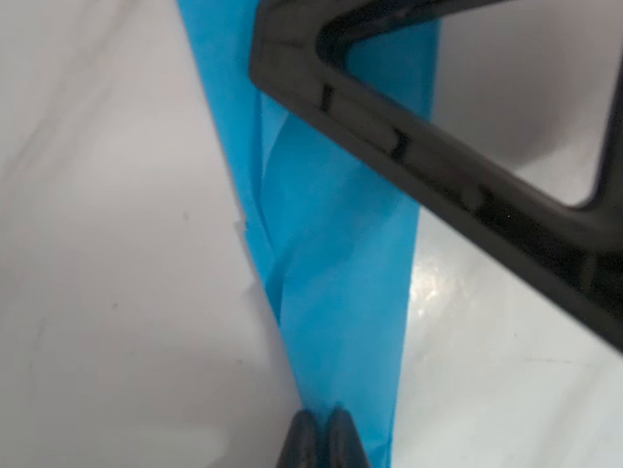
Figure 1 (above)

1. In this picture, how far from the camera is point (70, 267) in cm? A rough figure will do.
~8 cm
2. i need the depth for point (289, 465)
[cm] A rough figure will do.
~8 cm
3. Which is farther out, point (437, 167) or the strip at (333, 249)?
the strip at (333, 249)
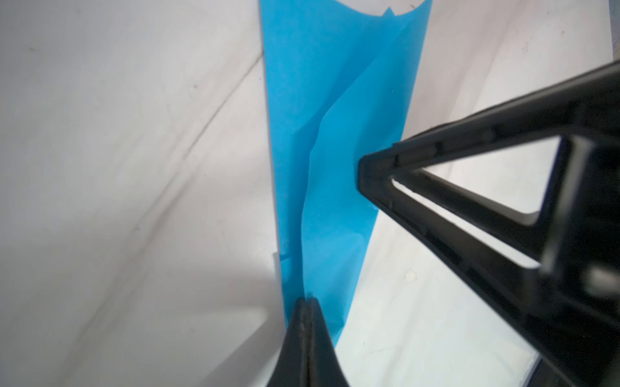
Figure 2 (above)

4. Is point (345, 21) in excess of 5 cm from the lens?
yes
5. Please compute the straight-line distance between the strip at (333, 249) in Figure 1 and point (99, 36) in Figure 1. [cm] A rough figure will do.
~6 cm
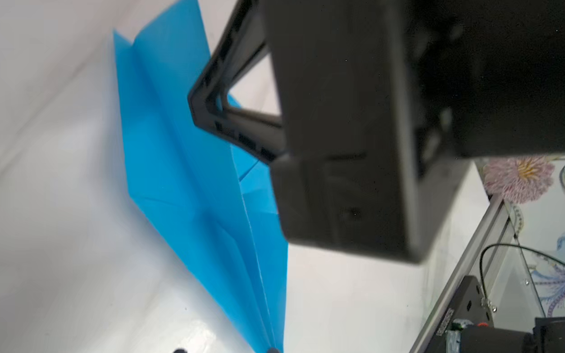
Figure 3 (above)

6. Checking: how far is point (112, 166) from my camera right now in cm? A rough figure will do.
~15 cm
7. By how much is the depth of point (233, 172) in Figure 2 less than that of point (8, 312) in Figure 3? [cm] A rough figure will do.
3 cm
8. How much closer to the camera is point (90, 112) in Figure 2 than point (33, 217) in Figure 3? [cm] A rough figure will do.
6 cm
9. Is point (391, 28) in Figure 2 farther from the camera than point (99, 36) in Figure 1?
yes
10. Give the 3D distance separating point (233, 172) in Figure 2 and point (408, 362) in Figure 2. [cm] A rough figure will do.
~15 cm
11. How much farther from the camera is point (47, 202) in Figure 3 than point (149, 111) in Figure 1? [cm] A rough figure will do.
5 cm
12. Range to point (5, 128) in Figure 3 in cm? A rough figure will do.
~12 cm
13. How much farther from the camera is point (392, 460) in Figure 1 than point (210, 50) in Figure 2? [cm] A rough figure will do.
3 cm
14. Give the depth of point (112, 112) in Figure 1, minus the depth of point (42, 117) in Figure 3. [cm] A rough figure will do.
-6 cm
